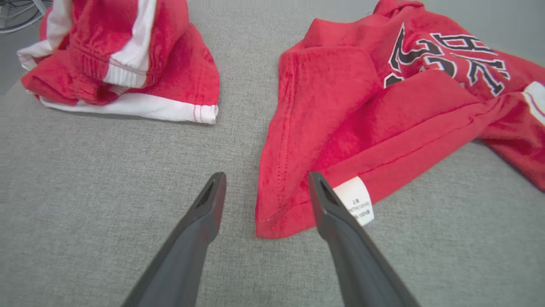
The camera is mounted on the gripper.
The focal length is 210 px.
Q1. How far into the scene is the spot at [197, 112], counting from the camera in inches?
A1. That's 6.4 in.

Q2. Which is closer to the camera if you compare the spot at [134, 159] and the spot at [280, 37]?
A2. It looks like the spot at [134, 159] is nearer.

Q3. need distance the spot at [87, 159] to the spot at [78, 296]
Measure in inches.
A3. Roughly 3.5 in.

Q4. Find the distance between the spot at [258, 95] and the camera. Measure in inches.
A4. Close to 7.6 in.

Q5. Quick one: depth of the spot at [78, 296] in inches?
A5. 4.6 in or so.

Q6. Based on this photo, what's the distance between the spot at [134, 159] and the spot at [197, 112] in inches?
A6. Just about 2.3 in.

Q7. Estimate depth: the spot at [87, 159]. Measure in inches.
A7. About 6.0 in.

